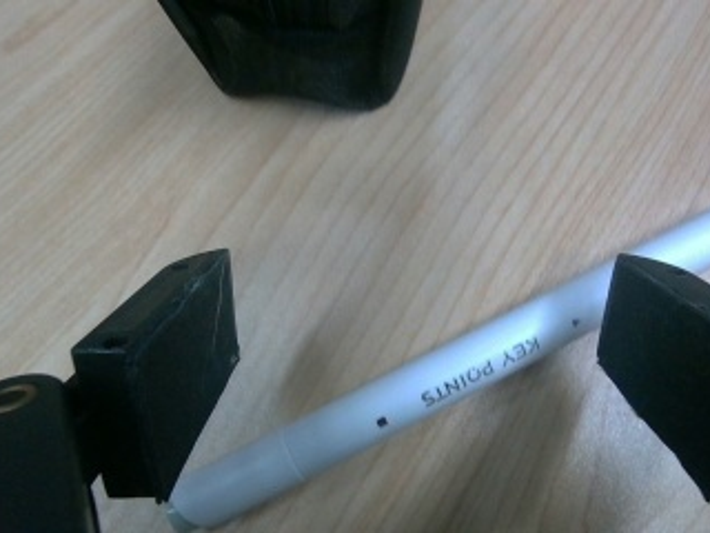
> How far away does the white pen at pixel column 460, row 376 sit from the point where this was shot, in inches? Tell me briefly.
4.1 in from the camera.
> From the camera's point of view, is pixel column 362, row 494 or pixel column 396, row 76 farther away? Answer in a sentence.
The more distant is pixel column 396, row 76.
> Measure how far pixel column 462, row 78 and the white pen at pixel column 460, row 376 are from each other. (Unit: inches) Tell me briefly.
Around 3.5 in, point to point.
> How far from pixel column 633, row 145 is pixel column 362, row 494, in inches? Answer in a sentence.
My estimate is 4.6 in.
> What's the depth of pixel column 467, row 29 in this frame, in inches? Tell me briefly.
5.9 in from the camera.
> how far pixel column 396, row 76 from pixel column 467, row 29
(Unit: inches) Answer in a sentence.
That's roughly 1.4 in.
